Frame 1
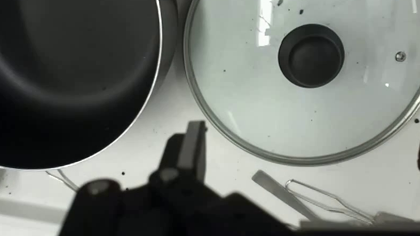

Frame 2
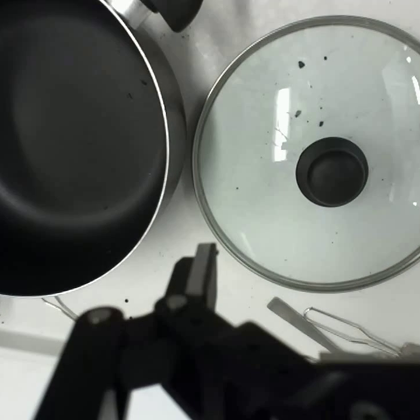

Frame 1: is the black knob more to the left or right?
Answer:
right
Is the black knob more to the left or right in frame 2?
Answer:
right
